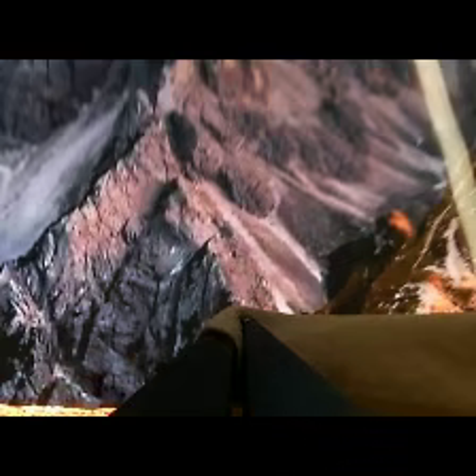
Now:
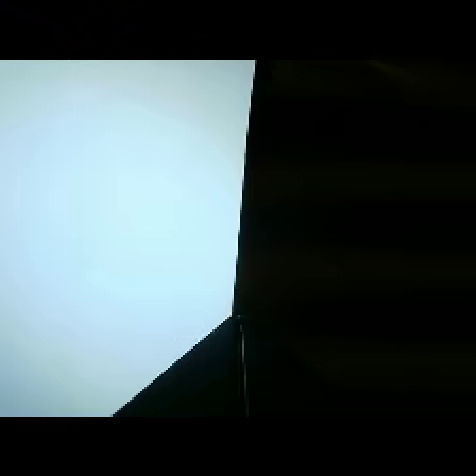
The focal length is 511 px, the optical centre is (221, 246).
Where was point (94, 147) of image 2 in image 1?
out of view
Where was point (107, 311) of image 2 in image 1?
out of view
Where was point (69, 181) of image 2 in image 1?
out of view
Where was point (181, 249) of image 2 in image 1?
out of view
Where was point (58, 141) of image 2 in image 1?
out of view
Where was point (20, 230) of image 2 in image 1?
out of view
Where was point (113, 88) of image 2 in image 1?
out of view
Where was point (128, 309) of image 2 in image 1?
out of view
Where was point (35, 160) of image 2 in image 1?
out of view
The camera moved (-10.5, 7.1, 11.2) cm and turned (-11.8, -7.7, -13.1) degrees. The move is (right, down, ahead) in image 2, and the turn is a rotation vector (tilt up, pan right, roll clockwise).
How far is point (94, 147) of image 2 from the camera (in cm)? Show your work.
Match in image 1: out of view, so can't triangulate
Depth: about 34.0 cm
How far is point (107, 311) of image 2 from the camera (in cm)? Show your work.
Match in image 1: out of view, so can't triangulate
Depth: about 33.5 cm
